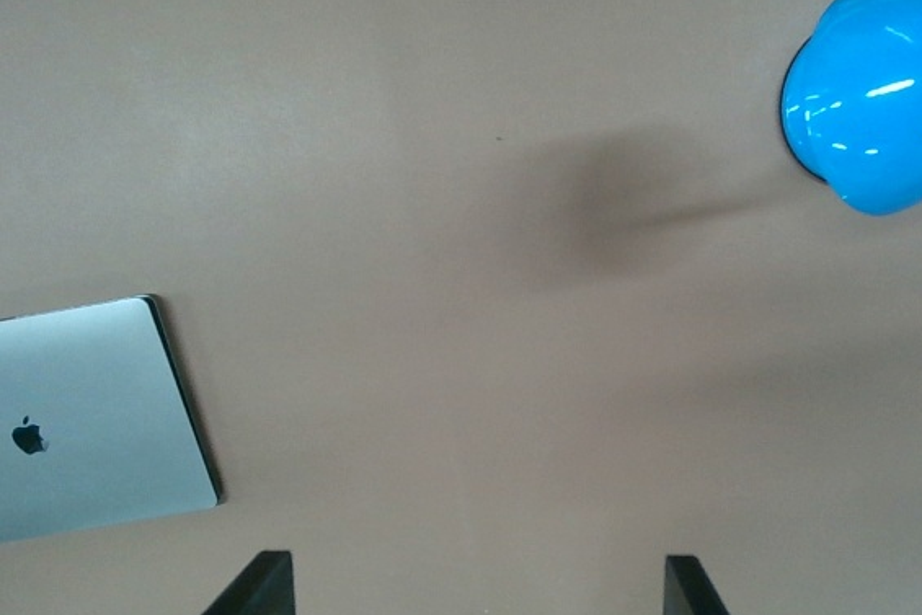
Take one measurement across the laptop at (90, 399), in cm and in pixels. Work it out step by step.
Actual span ≈ 21.1 cm
Edges: (75, 308), (110, 522)
Span in the image = √((110 − 75)² + (522 − 308)²) = 217 px
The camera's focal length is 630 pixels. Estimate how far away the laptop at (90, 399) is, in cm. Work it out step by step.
Distance = focal length × actual span / span in the image = 630 × 21.1 / 217 = 61.3 cm
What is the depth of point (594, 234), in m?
0.56
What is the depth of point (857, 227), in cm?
56.4
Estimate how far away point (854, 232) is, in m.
0.56
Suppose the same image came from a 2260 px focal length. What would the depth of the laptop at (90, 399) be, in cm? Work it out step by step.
Distance = focal length × actual span / span in the image = 2260 × 21.1 / 217 = 219.8 cm
